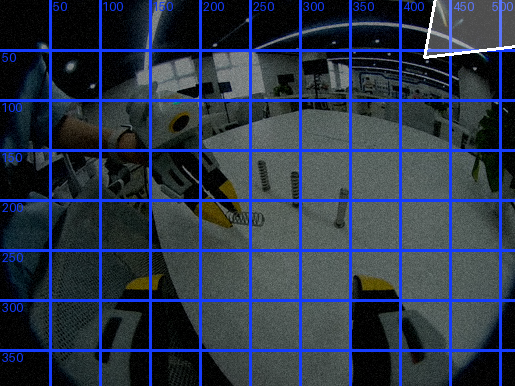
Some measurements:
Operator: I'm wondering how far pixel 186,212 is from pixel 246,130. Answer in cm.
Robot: 61 cm
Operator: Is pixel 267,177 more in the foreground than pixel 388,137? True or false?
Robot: true
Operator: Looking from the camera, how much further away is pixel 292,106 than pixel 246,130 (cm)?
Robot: 286 cm
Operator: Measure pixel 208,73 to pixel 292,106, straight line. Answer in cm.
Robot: 259 cm
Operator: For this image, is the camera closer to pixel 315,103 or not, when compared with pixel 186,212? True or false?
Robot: false
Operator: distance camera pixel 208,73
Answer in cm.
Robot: 365 cm
